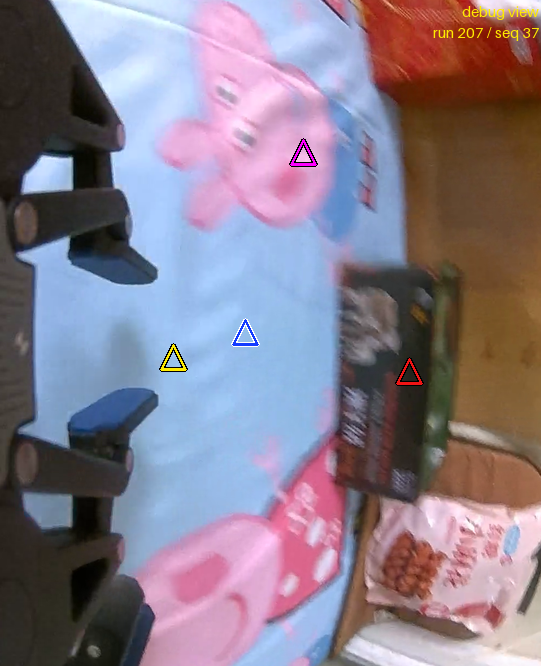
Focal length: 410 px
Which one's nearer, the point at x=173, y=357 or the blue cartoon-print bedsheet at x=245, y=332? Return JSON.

{"estimate": "point at x=173, y=357"}

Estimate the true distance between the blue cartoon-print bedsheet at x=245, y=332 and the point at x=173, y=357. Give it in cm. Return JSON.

{"estimate_cm": 5.4}

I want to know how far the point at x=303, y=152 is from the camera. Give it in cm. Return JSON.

{"estimate_cm": 26.9}

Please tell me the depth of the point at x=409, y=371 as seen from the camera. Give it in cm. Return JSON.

{"estimate_cm": 29.8}

